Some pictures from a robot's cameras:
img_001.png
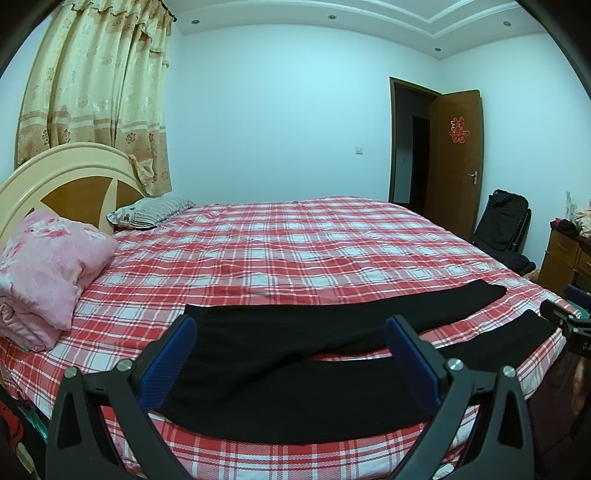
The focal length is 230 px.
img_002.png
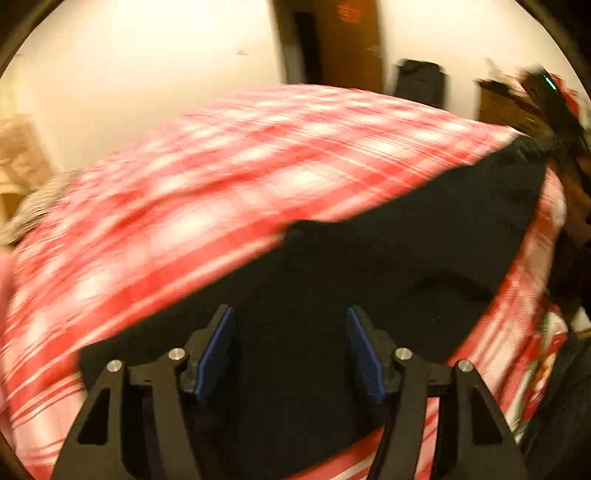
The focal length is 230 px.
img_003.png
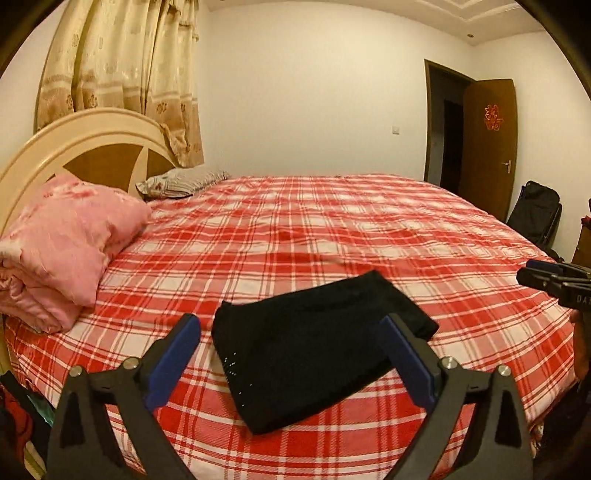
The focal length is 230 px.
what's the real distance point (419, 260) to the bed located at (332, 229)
approximately 0.26 meters
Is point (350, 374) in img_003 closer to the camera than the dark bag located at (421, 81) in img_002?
yes
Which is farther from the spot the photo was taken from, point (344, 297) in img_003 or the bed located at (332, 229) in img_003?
the bed located at (332, 229) in img_003
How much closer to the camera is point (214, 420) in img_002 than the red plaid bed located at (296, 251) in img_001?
0.68 meters
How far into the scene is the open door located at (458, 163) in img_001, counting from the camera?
approximately 2.03 meters
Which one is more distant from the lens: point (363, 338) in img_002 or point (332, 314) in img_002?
point (332, 314) in img_002
